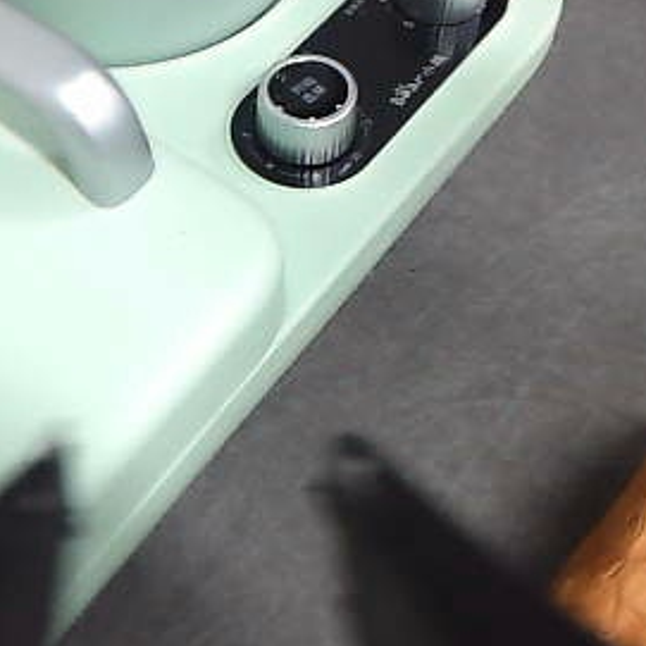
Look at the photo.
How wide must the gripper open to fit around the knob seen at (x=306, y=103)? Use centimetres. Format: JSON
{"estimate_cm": 3.2}
